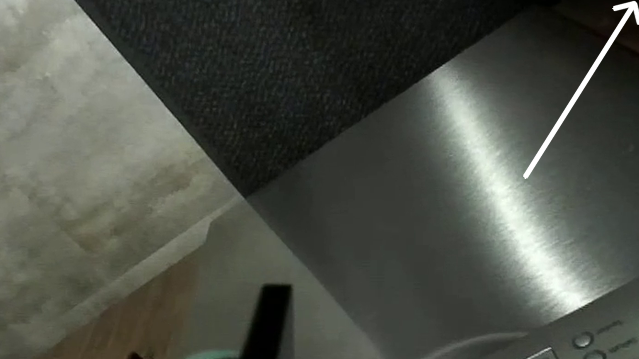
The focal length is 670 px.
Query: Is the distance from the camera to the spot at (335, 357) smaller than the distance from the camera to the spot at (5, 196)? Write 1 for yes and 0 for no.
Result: 1
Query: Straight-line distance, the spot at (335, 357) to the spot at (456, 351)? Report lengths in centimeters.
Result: As the crow flies, the spot at (335, 357) to the spot at (456, 351) is 12.6 cm.
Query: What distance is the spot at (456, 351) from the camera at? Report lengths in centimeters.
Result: The distance from the camera to the spot at (456, 351) is 47.1 cm.
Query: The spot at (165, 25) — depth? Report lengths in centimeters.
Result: The picture puts the spot at (165, 25) at a depth of 107.1 cm.
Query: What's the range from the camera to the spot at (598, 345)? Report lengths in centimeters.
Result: The camera depth at the spot at (598, 345) is 38.0 cm.
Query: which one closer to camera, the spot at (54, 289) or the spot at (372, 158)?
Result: In this photo, of the spot at (54, 289) and the spot at (372, 158), the one closer to the camera is the spot at (372, 158).
